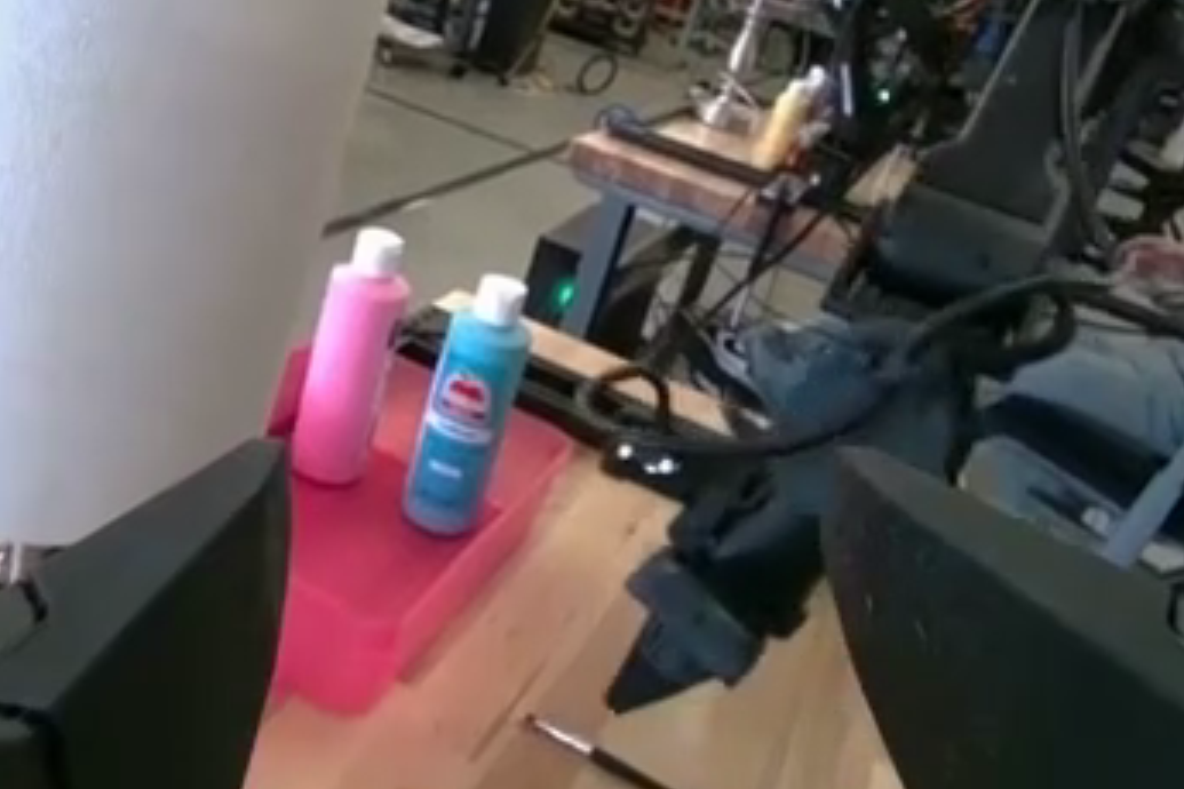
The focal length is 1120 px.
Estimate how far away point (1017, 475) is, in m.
2.226
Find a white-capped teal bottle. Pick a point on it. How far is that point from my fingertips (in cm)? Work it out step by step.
Where the fingertips would meet: pixel (559, 516), depth ≈ 11.0 cm
White-capped teal bottle: pixel (492, 341), depth ≈ 65.0 cm
Forward = object depth - fingertip depth = 65.0 - 11.0 = 54.0 cm
Right of the fingertips ≈ 1.1 cm
Down from the fingertips ≈ -0.8 cm
Distance = √(forward² + right² + down²) = √(54.0² + 1.1² + (-0.8)²) = 54.0 cm
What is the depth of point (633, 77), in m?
5.832
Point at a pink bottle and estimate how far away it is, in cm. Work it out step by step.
Position in the image: (368, 293)
Opposite edges: (320, 482), (381, 232)
Span in pixels = √((381 - 320)² + (482 - 232)²) = 257 px
Actual span ≈ 16.8 cm
Depth = focal length × actual span / span in pixels = 1120 × 16.8 / 257 = 73.2 cm
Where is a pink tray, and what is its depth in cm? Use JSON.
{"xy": [386, 581], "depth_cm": 64.2}
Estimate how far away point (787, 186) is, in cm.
188.5
